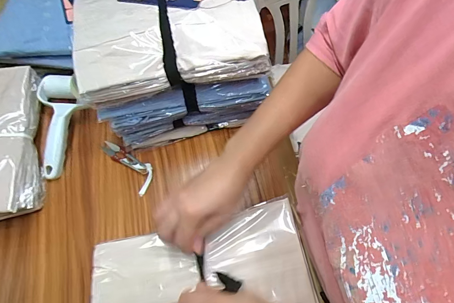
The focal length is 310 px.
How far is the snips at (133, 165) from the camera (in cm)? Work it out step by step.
Edges: (105, 141), (146, 192)
True size: about 11.2 cm
Apparent size = sqrt((146 - 105)^2 + (192 - 141)^2) = 65 px
Distance = focal length * true size / apparent size = 310 * 11.2 / 65 = 53.4 cm
